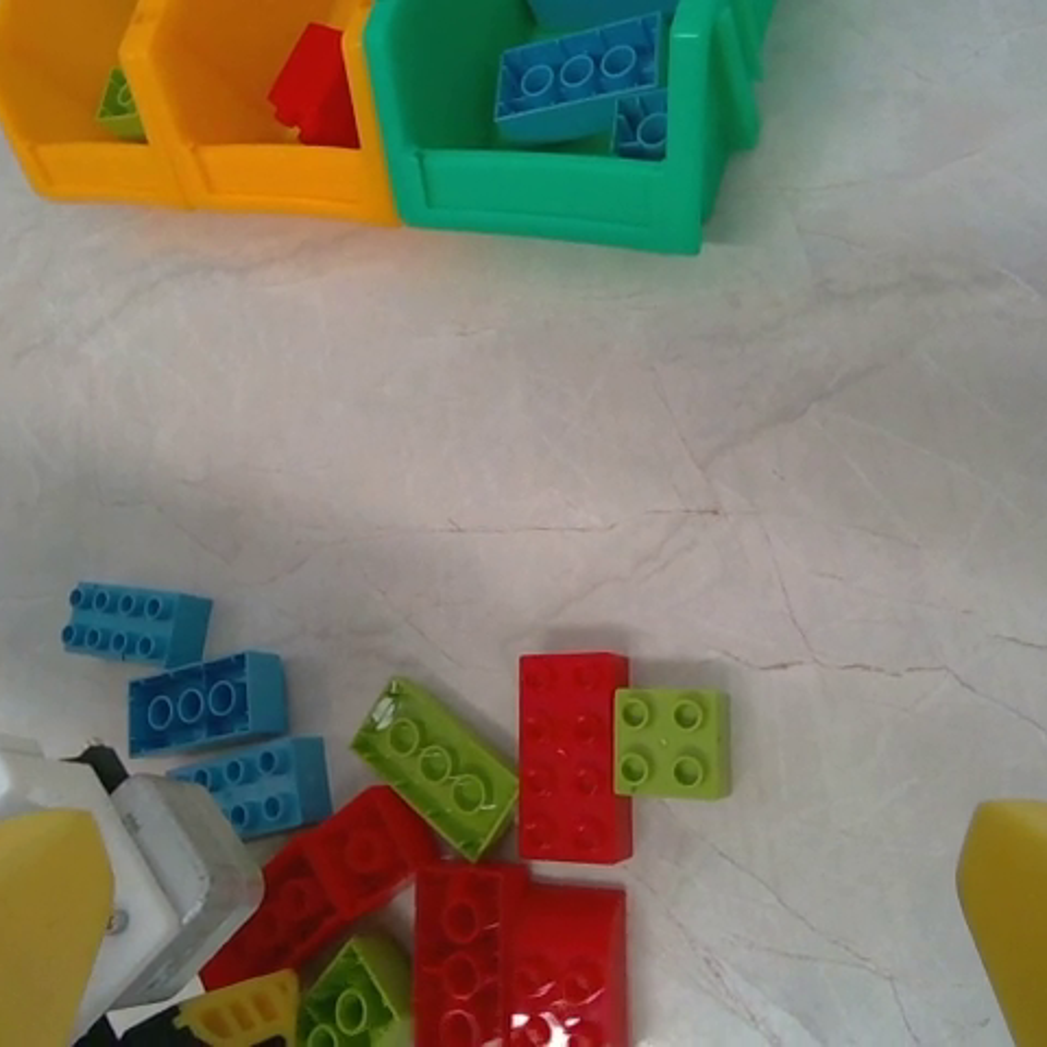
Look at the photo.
If the robot picked up the square lime brick near (670, 731), it would carry it to the blue brick near (225, 699) by moving it to the left in the frame.
Carrying the blue brick near (225, 699) to the red lego near (574, 819) means a horizontal move to the right in the frame.
